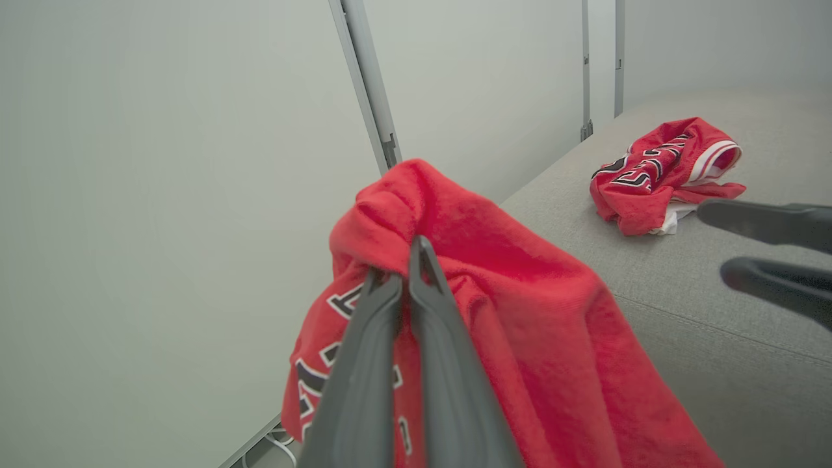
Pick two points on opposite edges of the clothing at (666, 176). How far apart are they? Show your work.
True span ≈ 12.2 cm
Edge pixels: (643, 136), (688, 213)
Span in the image = sqrt((688 - 643)^2 + (213 - 136)^2) = 89 px
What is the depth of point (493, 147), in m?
1.00
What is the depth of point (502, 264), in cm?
10.0
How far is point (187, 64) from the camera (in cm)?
45.4
